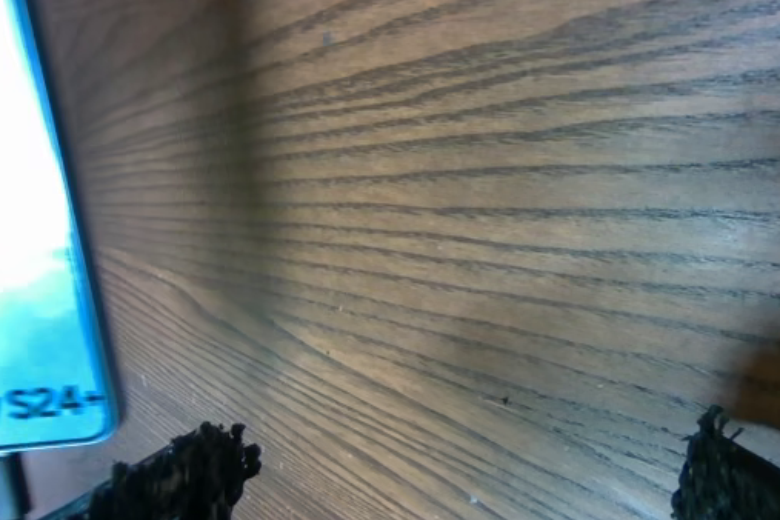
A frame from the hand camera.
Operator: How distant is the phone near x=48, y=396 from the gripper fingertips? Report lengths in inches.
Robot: 5.2 in.
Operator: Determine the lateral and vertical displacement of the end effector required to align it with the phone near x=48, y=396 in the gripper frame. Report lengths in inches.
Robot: 4.9 in left and 0.9 in down.
